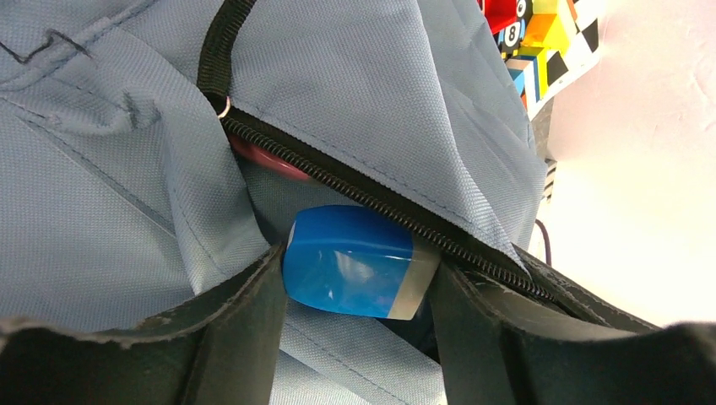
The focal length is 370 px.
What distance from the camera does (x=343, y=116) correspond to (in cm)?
11.2

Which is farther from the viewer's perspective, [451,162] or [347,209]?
[347,209]

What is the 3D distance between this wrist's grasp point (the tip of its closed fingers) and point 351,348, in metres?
0.04

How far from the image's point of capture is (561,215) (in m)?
0.71

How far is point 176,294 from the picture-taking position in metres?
0.16

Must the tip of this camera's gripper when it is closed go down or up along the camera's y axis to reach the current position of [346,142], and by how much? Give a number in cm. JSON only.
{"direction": "up", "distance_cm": 3.7}

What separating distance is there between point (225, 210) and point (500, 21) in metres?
0.36

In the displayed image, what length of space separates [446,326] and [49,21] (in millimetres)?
147

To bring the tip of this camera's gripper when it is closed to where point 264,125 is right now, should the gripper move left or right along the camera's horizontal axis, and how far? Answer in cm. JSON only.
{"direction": "left", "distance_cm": 2.9}

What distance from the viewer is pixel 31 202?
12.0 centimetres

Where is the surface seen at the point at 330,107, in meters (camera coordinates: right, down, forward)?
(-0.010, -0.030, 0.113)

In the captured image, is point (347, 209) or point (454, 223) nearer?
point (454, 223)

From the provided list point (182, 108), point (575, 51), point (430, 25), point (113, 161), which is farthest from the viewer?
point (575, 51)

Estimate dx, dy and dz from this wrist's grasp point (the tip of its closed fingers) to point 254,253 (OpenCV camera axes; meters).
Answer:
(-0.045, 0.003, 0.007)

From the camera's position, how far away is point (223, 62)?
0.11 metres

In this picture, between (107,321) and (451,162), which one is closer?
(451,162)

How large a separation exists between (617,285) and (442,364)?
73.2 cm

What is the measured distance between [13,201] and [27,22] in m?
0.06

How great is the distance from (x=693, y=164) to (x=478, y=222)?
59.1 cm

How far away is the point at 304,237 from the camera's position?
0.12m

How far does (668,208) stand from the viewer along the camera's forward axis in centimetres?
55.9

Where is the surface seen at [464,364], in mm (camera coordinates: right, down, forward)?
(26, 41, 93)

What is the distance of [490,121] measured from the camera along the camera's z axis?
0.23 m

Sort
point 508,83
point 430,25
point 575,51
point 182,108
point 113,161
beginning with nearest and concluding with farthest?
1. point 182,108
2. point 113,161
3. point 430,25
4. point 508,83
5. point 575,51

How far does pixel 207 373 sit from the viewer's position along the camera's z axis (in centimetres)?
6.6

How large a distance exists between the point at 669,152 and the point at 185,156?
651 mm

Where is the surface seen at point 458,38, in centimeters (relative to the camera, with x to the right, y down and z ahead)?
(6.5, -11.4, 25.1)
